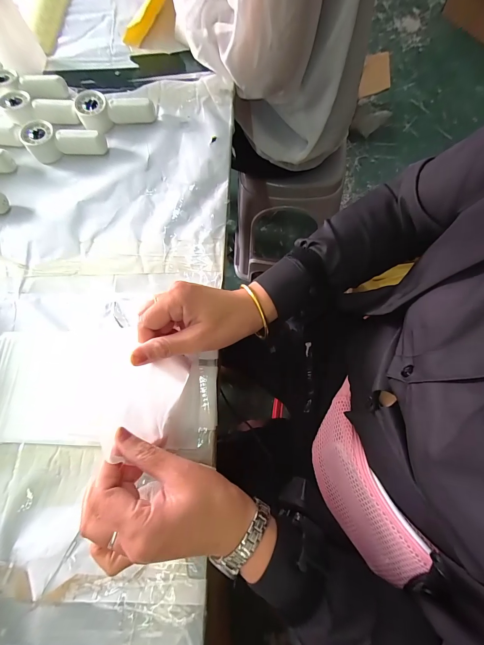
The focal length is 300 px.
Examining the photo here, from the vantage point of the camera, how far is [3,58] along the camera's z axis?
0.487 meters

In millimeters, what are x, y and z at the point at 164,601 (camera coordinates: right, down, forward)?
(-70, 252, 271)

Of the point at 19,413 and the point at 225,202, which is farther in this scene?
the point at 225,202

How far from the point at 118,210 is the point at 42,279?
13.3 cm

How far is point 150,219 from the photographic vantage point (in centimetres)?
40.7

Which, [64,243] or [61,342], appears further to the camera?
[64,243]

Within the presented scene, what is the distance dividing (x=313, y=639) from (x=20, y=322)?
0.422m

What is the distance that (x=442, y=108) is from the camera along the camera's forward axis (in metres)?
1.363

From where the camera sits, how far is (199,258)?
385 millimetres

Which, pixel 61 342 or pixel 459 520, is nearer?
pixel 459 520

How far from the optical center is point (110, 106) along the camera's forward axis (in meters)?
0.441

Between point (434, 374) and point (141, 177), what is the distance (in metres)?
0.428

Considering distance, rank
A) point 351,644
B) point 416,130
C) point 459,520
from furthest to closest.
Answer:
1. point 416,130
2. point 351,644
3. point 459,520

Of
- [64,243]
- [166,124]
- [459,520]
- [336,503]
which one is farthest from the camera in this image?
[166,124]

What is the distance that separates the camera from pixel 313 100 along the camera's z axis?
21.22 inches

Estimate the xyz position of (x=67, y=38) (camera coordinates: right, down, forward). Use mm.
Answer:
(-317, -516, 545)

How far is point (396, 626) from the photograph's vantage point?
0.256 metres

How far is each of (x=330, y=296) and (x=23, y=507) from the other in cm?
38.0

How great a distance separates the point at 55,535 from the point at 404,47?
2.241 metres

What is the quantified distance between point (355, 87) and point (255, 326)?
0.596 meters

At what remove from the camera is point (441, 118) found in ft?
4.382

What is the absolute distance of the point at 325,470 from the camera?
355mm

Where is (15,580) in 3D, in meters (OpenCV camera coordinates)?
(-0.210, 0.240, 0.279)
